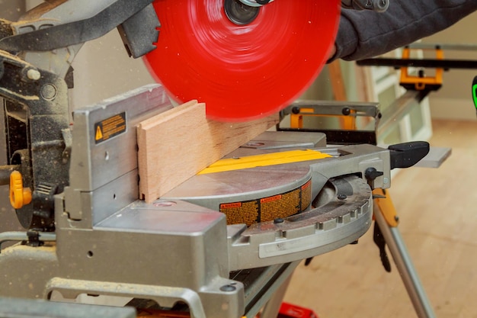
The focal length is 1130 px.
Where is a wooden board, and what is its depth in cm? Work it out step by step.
Location: (186, 145)
Endpoints: (139, 166), (277, 114)
Apparent span = √((277 - 139)² + (166 - 114)²) = 147 px
Physical span ≈ 21.6 cm
Distance from the camera = focal length · physical span / apparent span = 1130 · 21.6 / 147 = 166.0 cm
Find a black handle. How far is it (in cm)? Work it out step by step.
Location: (408, 153)
Endpoints: (391, 159), (428, 146)
Apparent span = √((428 - 391)² + (159 - 146)²) = 39 px
Physical span ≈ 6.5 cm
Distance from the camera = focal length · physical span / apparent span = 1130 · 6.5 / 39 = 188.3 cm
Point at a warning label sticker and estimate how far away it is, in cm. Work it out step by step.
Location: (268, 207)
Endpoints: (226, 216), (311, 197)
Apparent span = √((311 - 226)² + (216 - 197)²) = 87 px
Physical span ≈ 12.3 cm
Distance from the camera = focal length · physical span / apparent span = 1130 · 12.3 / 87 = 159.8 cm
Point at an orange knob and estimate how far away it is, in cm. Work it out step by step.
Location: (18, 191)
Endpoints: (14, 171), (21, 206)
Apparent span = √((21 - 14)² + (206 - 171)²) = 36 px
Physical span ≈ 5.0 cm
Distance from the camera = focal length · physical span / apparent span = 1130 · 5.0 / 36 = 156.9 cm
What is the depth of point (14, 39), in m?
1.572
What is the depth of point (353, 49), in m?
2.207
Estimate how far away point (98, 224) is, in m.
1.474
